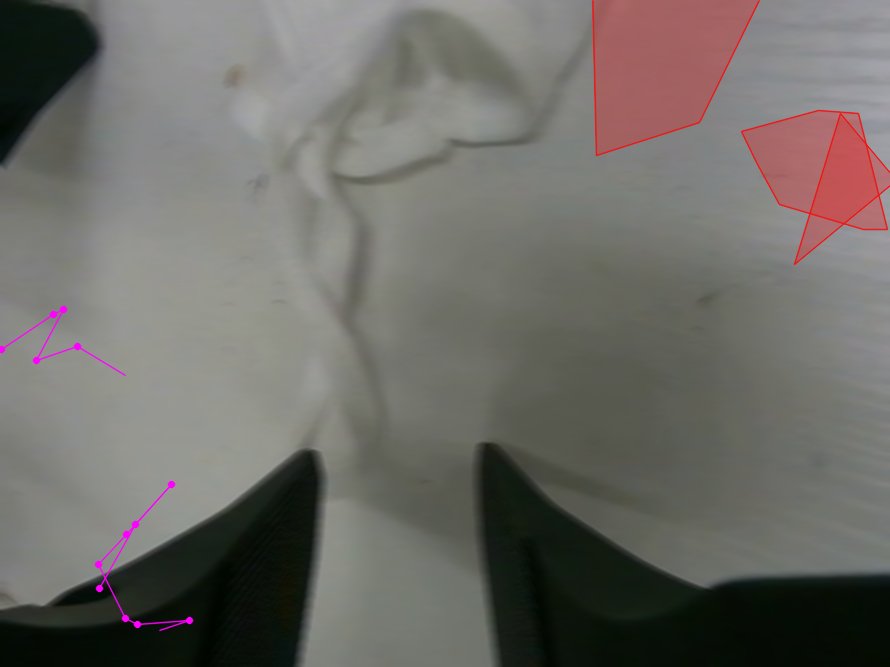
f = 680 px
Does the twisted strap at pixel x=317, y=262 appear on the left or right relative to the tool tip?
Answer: left
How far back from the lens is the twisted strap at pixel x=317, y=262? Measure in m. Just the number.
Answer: 0.163
